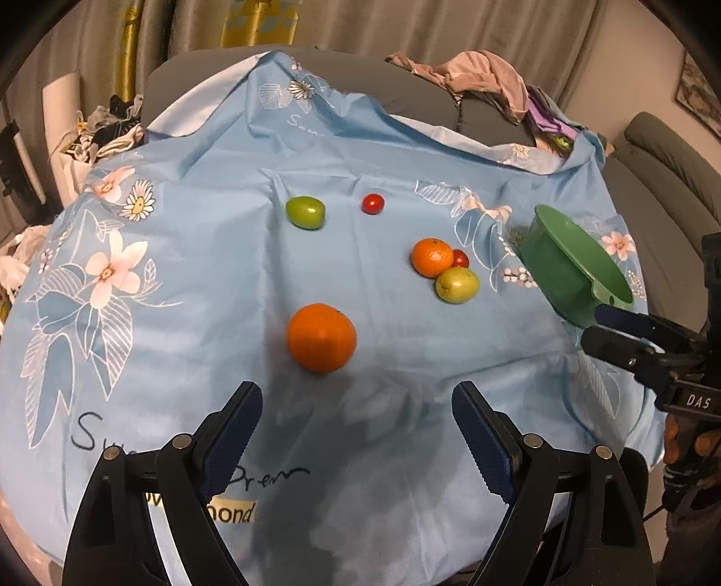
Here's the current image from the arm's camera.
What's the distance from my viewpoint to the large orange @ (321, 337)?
6.4 inches

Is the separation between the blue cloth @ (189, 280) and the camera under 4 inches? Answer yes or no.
No

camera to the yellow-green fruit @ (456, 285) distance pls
9.4 inches

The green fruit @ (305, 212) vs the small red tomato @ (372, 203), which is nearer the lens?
The green fruit

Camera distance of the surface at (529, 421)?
7.4 inches

